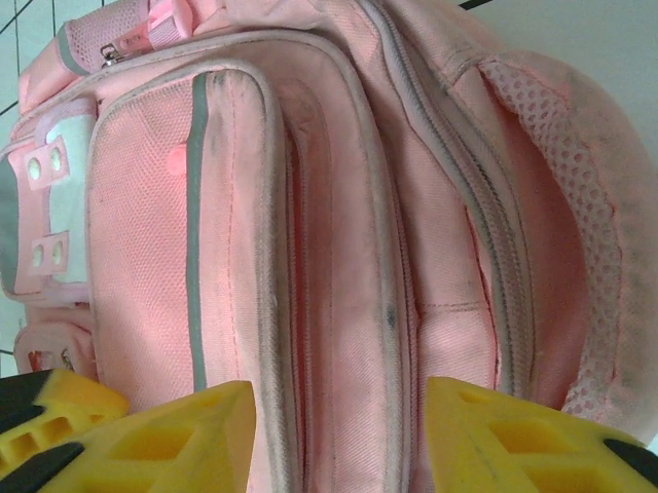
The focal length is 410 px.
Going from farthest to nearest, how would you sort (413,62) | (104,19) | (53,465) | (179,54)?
(104,19) > (179,54) > (413,62) > (53,465)

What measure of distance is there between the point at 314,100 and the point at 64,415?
0.172m

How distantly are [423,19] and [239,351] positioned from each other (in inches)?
4.99

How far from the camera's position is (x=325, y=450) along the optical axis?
0.139 meters

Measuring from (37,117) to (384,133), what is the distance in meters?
0.260

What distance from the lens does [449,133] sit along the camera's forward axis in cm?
11.5

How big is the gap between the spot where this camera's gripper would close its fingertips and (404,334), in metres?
0.036

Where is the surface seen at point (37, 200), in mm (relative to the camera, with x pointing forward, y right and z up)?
(272, -197, 34)

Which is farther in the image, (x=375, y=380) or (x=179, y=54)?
(x=179, y=54)

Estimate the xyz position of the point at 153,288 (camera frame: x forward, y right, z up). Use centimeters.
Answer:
(19.0, -8.2, -1.8)

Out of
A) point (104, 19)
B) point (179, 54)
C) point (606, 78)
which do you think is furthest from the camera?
point (104, 19)

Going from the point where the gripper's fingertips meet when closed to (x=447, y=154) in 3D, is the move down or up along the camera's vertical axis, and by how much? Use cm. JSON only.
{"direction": "up", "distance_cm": 6.2}

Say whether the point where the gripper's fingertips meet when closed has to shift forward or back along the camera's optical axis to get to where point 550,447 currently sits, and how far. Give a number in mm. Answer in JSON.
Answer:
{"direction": "back", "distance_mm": 27}

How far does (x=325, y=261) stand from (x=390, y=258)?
0.081 feet

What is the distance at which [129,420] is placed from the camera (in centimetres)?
7.2

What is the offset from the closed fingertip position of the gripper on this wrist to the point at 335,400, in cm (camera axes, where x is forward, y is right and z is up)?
(4.3, 0.0, -1.6)

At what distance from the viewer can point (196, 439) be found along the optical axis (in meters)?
0.066

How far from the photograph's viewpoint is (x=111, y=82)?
9.05 inches

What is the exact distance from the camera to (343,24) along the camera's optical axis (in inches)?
5.51

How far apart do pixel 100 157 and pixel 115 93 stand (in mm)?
40

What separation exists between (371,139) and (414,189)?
2.2cm

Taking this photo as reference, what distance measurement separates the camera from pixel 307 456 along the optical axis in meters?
0.137

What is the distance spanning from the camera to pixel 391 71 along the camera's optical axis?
0.126 m

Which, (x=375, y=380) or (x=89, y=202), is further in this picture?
(x=89, y=202)

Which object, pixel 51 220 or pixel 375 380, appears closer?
pixel 375 380

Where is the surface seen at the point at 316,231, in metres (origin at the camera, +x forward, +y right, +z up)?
(0.141, -0.004, 0.007)

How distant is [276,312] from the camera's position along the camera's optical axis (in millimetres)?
134
